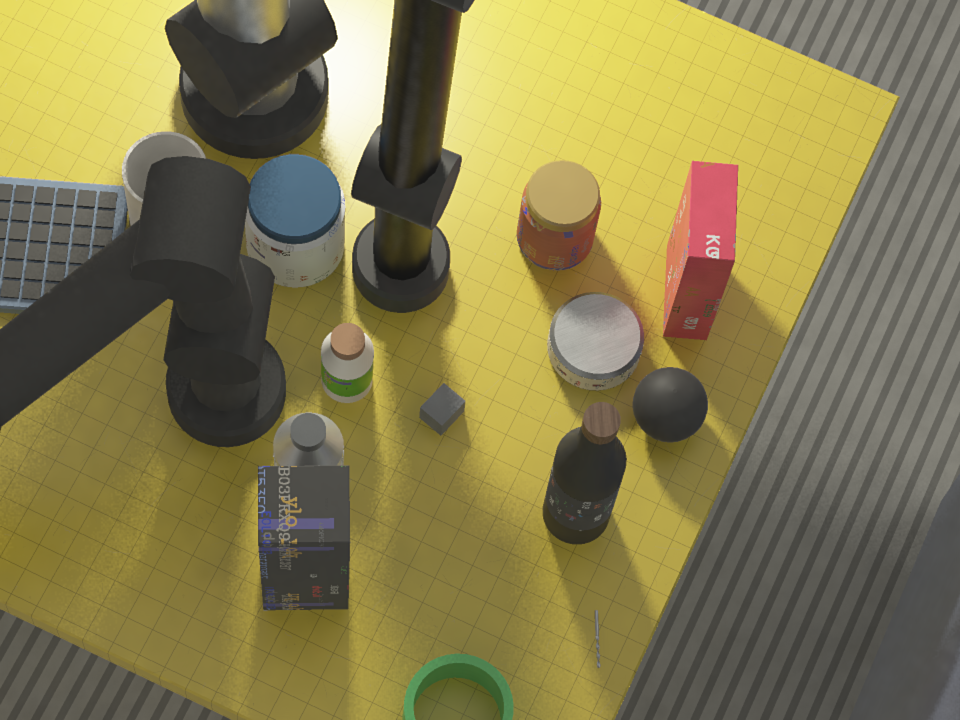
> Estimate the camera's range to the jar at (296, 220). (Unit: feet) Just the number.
7
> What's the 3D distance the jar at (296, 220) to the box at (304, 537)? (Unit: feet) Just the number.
1
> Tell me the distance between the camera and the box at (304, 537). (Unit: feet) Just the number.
7
